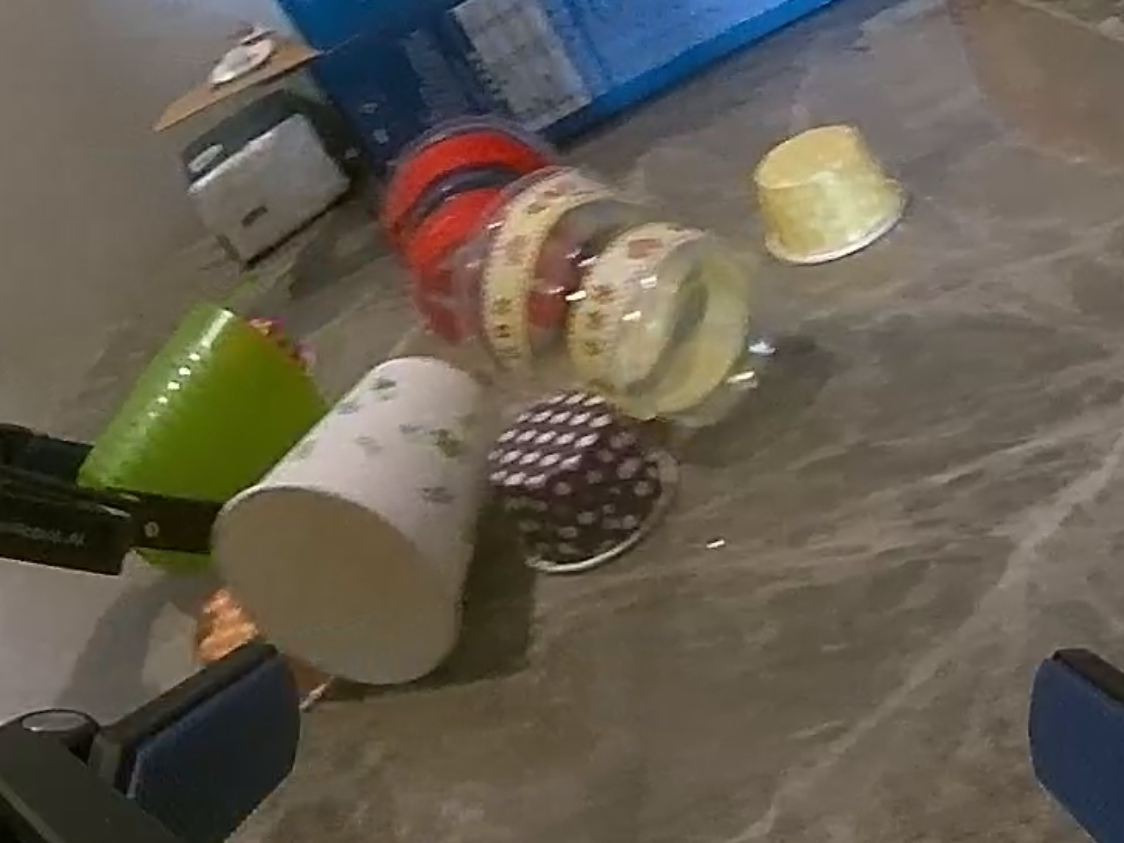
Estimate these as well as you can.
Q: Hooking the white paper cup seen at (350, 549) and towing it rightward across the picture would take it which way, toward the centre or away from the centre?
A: toward the centre
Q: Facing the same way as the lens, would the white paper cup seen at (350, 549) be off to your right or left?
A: left
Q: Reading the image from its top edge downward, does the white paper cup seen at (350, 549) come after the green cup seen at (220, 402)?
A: yes
